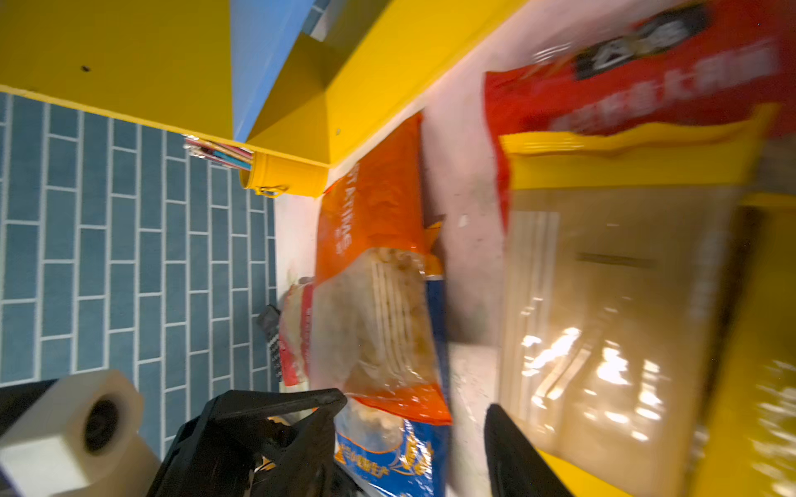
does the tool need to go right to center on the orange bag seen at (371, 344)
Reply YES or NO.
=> NO
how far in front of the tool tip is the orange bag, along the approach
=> Around 12.3 centimetres to go.
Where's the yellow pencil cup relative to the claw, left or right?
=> I'm going with left.
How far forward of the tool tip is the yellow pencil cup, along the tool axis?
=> It's 37.8 centimetres.
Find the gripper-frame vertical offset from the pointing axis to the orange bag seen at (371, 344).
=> It's 8.2 centimetres down in the gripper's frame.
